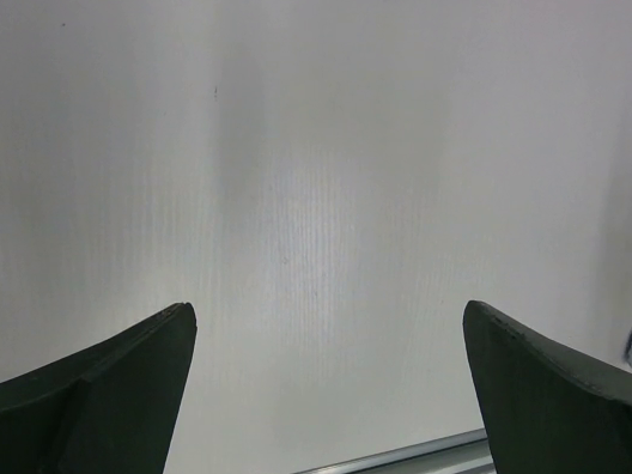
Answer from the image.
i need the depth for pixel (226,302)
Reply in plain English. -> Its depth is about 12.1 in.
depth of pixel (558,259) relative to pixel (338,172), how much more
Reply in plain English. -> Estimated 3.9 in.
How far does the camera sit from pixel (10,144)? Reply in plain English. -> Around 9.8 in.
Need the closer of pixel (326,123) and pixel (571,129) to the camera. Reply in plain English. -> pixel (326,123)
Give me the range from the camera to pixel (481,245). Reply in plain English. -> Estimated at 15.1 in.
